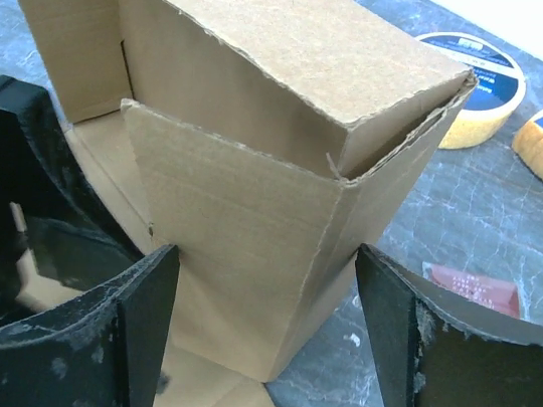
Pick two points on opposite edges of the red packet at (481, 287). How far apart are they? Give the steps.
True size ≈ 6.4 cm
Edges: (423, 267), (518, 301)
Size in the image = √((518 − 423)² + (301 − 267)²) = 101 px
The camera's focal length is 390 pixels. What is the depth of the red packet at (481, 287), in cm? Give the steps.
Distance from the camera = focal length × true size / size in the image = 390 × 6.4 / 101 = 24.7 cm
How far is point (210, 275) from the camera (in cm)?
15.6
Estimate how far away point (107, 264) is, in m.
0.178
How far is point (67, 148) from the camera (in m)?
0.158
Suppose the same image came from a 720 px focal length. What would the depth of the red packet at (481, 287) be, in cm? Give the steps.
Distance from the camera = focal length × true size / size in the image = 720 × 6.4 / 101 = 45.6 cm
